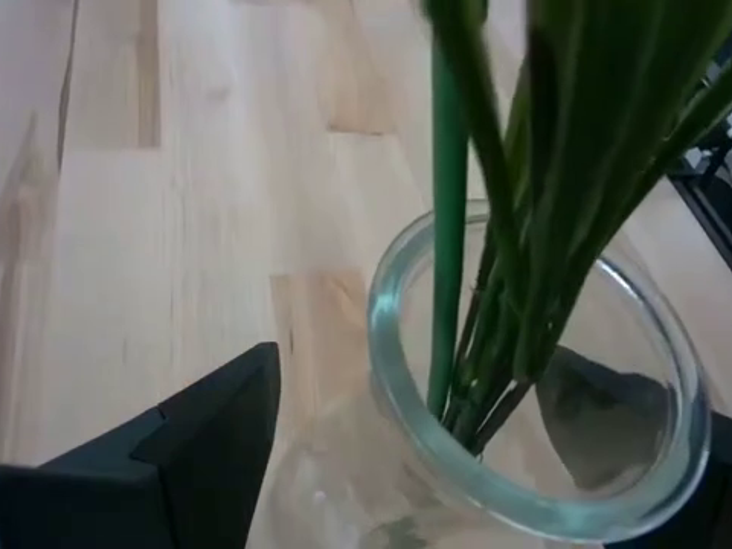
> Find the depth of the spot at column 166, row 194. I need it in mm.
The depth is 265 millimeters.
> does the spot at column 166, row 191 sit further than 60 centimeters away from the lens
No.
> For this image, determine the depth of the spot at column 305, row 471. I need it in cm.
The spot at column 305, row 471 sits about 19.7 centimeters away.
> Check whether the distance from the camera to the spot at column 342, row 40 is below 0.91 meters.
Yes.
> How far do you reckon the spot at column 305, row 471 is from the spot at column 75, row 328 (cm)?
Roughly 11.5 centimeters.
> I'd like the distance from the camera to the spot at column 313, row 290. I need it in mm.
The depth is 251 millimeters.
